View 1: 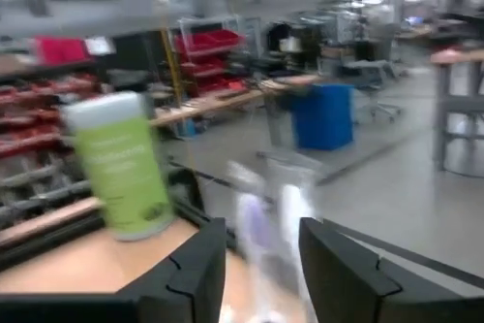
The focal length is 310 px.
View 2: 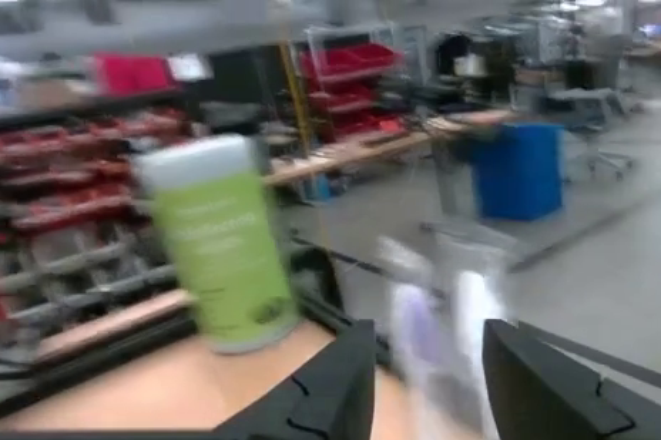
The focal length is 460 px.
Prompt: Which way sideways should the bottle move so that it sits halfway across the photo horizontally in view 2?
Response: Right.

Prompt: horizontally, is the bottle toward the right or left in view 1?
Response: Left.

